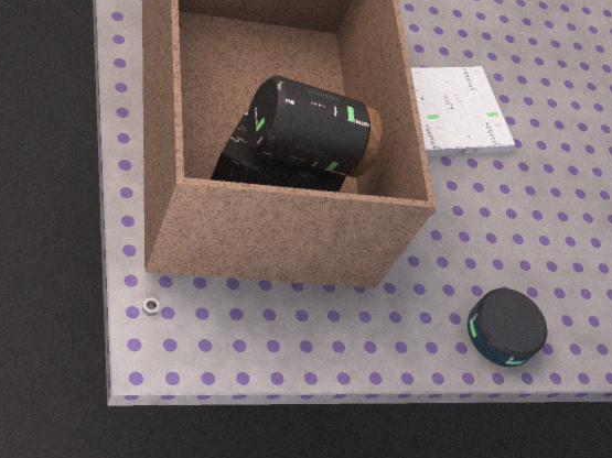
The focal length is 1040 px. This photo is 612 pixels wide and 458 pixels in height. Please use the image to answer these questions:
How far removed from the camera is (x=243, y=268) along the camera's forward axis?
3.617ft

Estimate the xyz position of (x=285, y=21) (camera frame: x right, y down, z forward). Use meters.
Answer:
(-0.027, -0.265, 1.327)

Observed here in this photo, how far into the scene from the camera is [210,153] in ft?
3.915

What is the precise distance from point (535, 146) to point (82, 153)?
2.991ft

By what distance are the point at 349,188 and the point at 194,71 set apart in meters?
0.234

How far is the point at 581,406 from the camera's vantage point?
1.968m

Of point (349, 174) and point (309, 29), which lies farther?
point (309, 29)

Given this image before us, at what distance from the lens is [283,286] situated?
1.133 metres

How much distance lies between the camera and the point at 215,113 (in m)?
1.226

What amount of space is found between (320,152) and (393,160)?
0.344 feet

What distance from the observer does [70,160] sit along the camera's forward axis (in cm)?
191.2

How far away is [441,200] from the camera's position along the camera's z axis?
126.5 centimetres

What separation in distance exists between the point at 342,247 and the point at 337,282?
0.254ft

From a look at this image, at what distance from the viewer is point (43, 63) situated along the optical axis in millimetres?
2009

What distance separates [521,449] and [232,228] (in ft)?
3.423

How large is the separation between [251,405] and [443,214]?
0.654 metres

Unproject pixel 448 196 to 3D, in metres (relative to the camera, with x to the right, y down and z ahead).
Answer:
(0.173, -0.040, 1.272)

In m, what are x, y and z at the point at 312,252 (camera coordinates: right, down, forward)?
(0.007, 0.025, 1.087)

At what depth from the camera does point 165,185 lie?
1.009m
